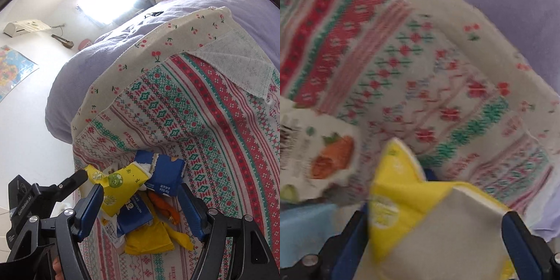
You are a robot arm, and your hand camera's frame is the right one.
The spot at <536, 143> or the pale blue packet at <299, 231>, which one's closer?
pale blue packet at <299, 231>
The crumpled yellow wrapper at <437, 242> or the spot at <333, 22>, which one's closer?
crumpled yellow wrapper at <437, 242>
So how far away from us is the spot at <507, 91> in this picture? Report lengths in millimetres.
161
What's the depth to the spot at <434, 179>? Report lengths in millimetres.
216
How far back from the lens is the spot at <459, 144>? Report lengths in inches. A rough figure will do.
8
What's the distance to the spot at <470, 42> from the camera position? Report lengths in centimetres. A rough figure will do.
14
